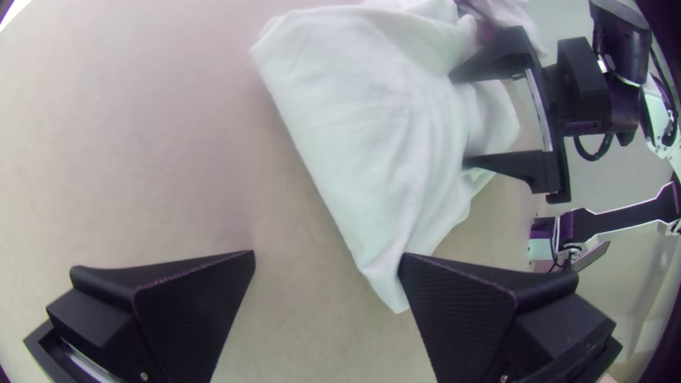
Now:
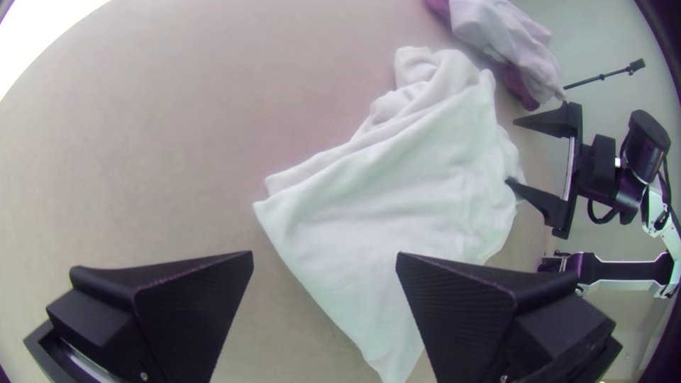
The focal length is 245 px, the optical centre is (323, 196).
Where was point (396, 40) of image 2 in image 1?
out of view
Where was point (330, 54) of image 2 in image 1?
out of view
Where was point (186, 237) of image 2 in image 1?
[155, 83]
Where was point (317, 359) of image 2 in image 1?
[311, 272]
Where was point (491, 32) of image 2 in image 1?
out of view
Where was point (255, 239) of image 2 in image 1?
[237, 89]
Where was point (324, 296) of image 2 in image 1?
[322, 149]
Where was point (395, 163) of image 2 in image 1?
[396, 27]
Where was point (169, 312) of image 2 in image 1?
on the gripper
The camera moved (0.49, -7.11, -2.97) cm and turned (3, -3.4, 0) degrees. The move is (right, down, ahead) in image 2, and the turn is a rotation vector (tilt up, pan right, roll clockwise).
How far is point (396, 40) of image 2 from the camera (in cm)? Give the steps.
Match in image 1: out of view, so can't triangulate
Depth by eye ≈ 20.9 cm
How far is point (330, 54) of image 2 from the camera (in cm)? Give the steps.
Match in image 1: out of view, so can't triangulate
Depth by eye ≈ 17.3 cm
